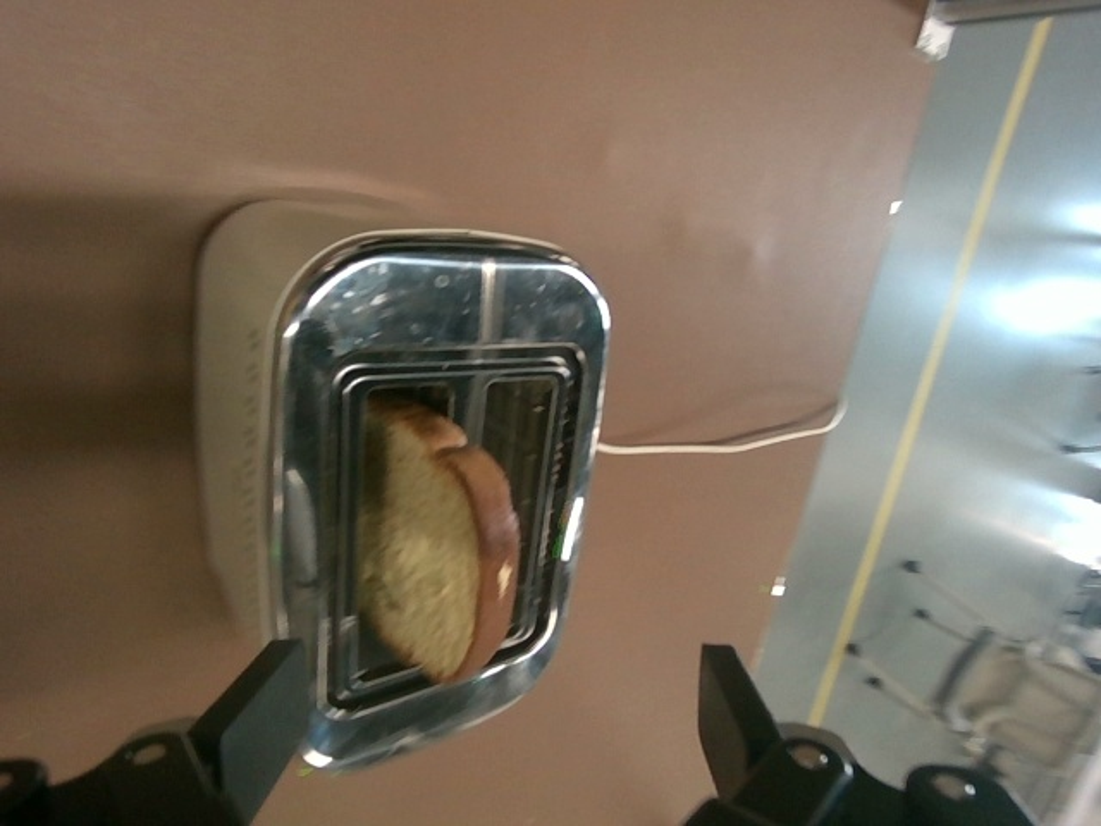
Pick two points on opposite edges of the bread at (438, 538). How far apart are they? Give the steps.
Physical span ≈ 10.8 cm
Edge pixels: (438, 415), (438, 680)
Span in the image = 680 − 415 = 265 px
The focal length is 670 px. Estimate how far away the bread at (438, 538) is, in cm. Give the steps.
Distance from the camera = focal length × physical span / span in the image = 670 × 10.8 / 265 = 27.3 cm
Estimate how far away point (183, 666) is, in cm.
43.2
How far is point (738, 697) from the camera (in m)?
0.123
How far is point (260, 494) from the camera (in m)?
0.255
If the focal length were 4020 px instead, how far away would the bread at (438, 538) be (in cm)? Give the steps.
Distance from the camera = focal length × physical span / span in the image = 4020 × 10.8 / 265 = 163.8 cm
